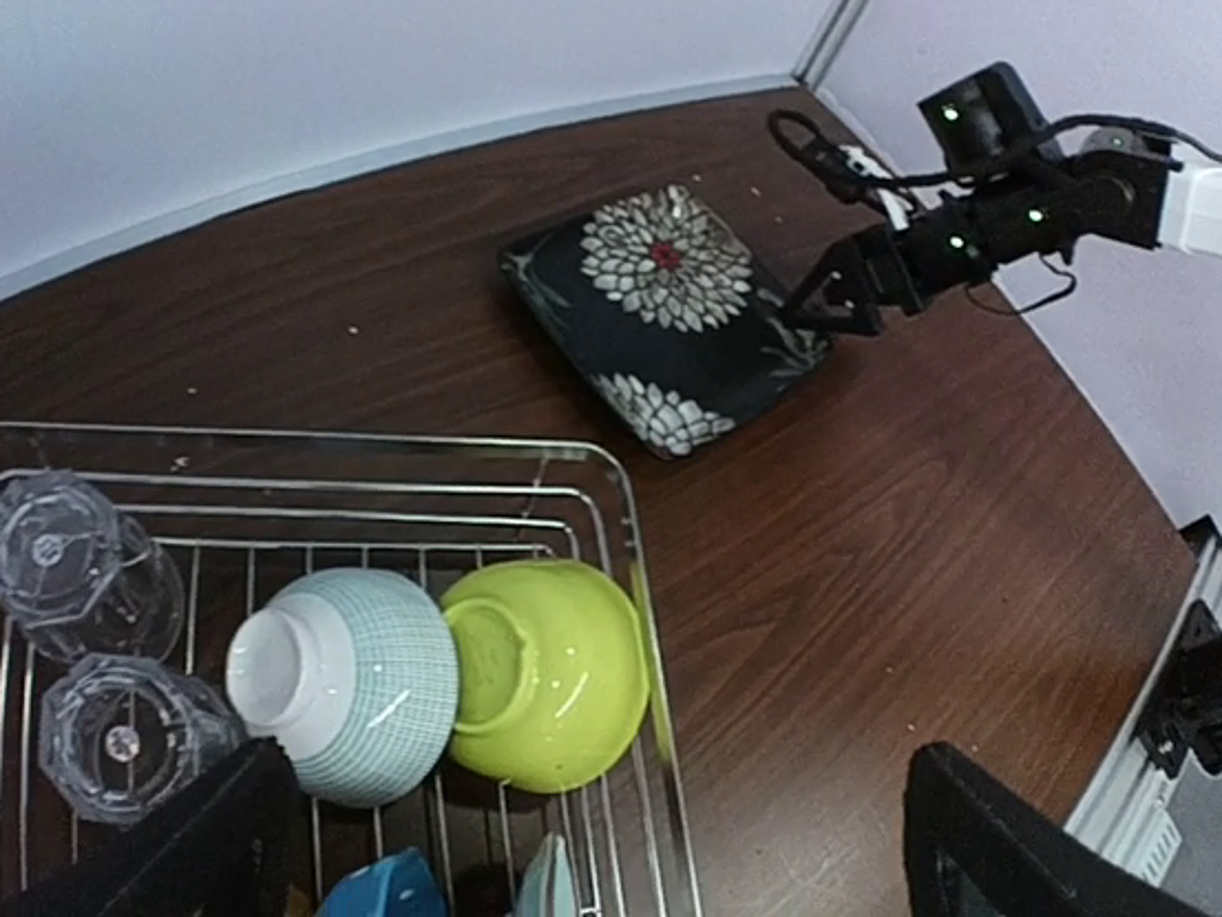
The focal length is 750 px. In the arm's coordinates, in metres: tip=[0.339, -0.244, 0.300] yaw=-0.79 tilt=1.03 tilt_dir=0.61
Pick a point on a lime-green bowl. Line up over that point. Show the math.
Lime-green bowl: pixel (555, 686)
Going straight down, the gripper lands at: (445, 826)
Offset right in the image ≈ 0.033 m
Offset up in the image ≈ 0.057 m
Image right, in the arm's axes = (cos(yaw), sin(yaw)) = (cos(-0.79), sin(-0.79)) = (0.704, -0.710)
Image up, in the arm's axes = (-sin(yaw), cos(yaw)) = (0.710, 0.704)
Move = offset right * image right + offset up * image up = 0.033 * (0.704, -0.710) + 0.057 * (0.710, 0.704) = (0.064, 0.017) m
Target = tip + move = (0.339, -0.244) + (0.064, 0.017) = (0.403, -0.227) m
Length of the move = sqrt(0.064^2 + 0.017^2) = 0.066 m
Lined up before the move (within 0.02 m)? 0.066 >= 0.02, so no
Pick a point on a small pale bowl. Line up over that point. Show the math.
Small pale bowl: pixel (343, 672)
Going straight down, the gripper lands at: (445, 826)
Offset right in the image ≈ -0.050 m
Offset up in the image ≈ 0.054 m
Image right, in the arm's axes = (cos(yaw), sin(yaw)) = (cos(-0.79), sin(-0.79)) = (0.704, -0.710)
Image up, in the arm's axes = (-sin(yaw), cos(yaw)) = (0.710, 0.704)
Move = offset right * image right + offset up * image up = -0.050 * (0.704, -0.710) + 0.054 * (0.710, 0.704) = (0.003, 0.074) m
Target = tip + move = (0.339, -0.244) + (0.003, 0.074) = (0.342, -0.170) m
Length of the move = sqrt(0.003^2 + 0.074^2) = 0.074 m
Lined up before the move (within 0.02 m)? 0.074 >= 0.02, so no
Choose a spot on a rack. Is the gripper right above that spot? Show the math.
Rack: pixel (255, 509)
Going straight down, the gripper lands at: (445, 826)
Offset right in the image ≈ -0.120 m
Offset up in the image ≈ 0.156 m
Image right, in the arm's axes = (cos(yaw), sin(yaw)) = (cos(-0.79), sin(-0.79)) = (0.704, -0.710)
Image up, in the arm's axes = (-sin(yaw), cos(yaw)) = (0.710, 0.704)
Move = offset right * image right + offset up * image up = -0.120 * (0.704, -0.710) + 0.156 * (0.710, 0.704) = (0.026, 0.195) m
Target = tip + move = (0.339, -0.244) + (0.026, 0.195) = (0.365, -0.049) m
Length of the move = sqrt(0.026^2 + 0.195^2) = 0.197 m
Lined up (within 0.02 m)? 0.197 >= 0.02, so no
